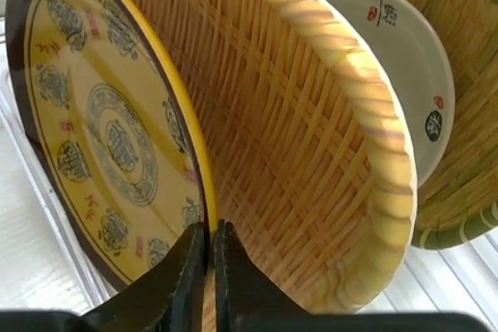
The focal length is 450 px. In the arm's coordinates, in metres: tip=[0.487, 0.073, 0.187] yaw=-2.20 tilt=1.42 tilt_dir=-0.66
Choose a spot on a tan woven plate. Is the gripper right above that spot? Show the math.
Tan woven plate: at (294, 107)
Spot straight below the gripper: (211, 235)
Offset right in the image ≈ 0.020 m
Offset up in the image ≈ 0.031 m
Image right, in the arm's axes = (cos(yaw), sin(yaw)) = (cos(-2.20), sin(-2.20)) = (-0.589, -0.808)
Image up, in the arm's axes = (-sin(yaw), cos(yaw)) = (0.808, -0.589)
Move = offset right * image right + offset up * image up = 0.020 * (-0.589, -0.808) + 0.031 * (0.808, -0.589) = (0.013, -0.034) m
New position = tip + move = (0.487, 0.073) + (0.013, -0.034) = (0.500, 0.039) m
Length of the move = sqrt(0.013^2 + (-0.034)^2) = 0.036 m
Lined up (within 0.02 m)? 0.036 >= 0.02, so no
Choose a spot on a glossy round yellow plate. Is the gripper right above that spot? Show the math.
Glossy round yellow plate: at (106, 146)
Spot straight below the gripper: (211, 235)
Offset right in the image ≈ -0.044 m
Offset up in the image ≈ 0.060 m
Image right, in the arm's axes = (cos(yaw), sin(yaw)) = (cos(-2.20), sin(-2.20)) = (-0.589, -0.808)
Image up, in the arm's axes = (-sin(yaw), cos(yaw)) = (0.808, -0.589)
Move = offset right * image right + offset up * image up = -0.044 * (-0.589, -0.808) + 0.060 * (0.808, -0.589) = (0.074, 0.000) m
New position = tip + move = (0.487, 0.073) + (0.074, 0.000) = (0.561, 0.073) m
Length of the move = sqrt(0.074^2 + 0.000^2) = 0.074 m
Lined up (within 0.02 m)? 0.074 >= 0.02, so no
